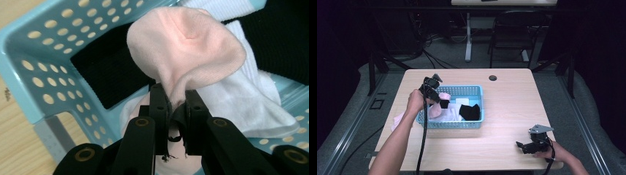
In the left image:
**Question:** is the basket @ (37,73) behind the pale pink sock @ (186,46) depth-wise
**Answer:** Yes.

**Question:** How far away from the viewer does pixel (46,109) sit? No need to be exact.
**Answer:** It's about 5 inches away.

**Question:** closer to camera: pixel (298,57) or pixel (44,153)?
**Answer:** Going with pixel (298,57).

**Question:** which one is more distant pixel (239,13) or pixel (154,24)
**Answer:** Pixel (239,13).

